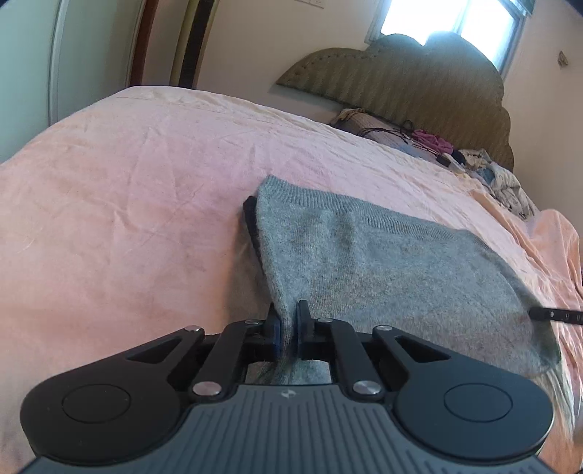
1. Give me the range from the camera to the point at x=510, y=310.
0.247 m
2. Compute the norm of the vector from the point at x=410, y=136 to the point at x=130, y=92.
1.467 m
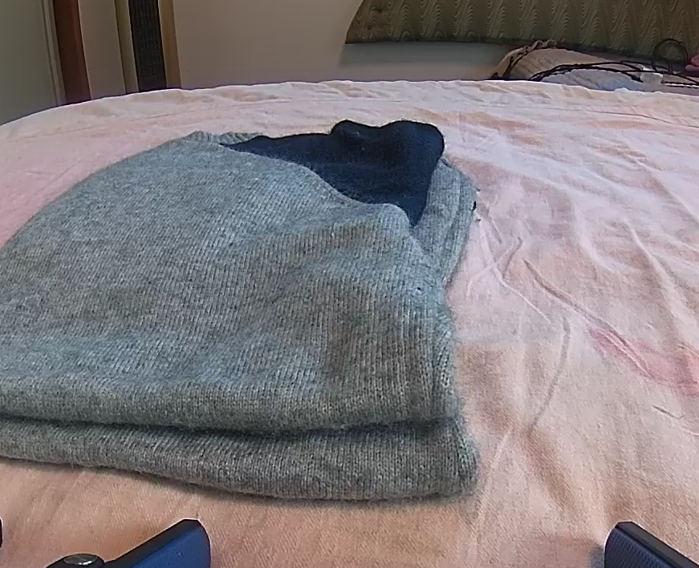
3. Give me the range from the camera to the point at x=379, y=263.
0.190 m
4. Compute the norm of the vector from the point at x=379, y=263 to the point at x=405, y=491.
0.073 m
